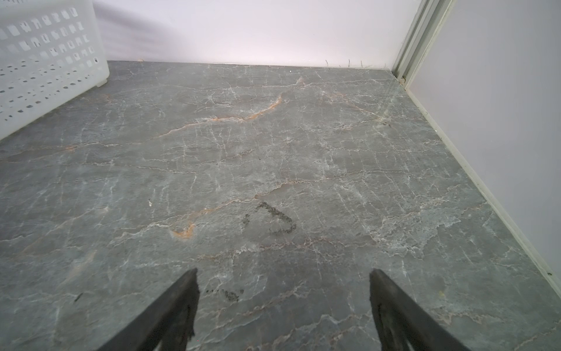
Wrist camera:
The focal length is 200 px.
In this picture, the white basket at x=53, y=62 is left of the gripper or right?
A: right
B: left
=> B
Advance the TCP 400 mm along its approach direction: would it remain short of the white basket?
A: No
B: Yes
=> A
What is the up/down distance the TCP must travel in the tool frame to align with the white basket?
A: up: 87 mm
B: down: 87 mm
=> A
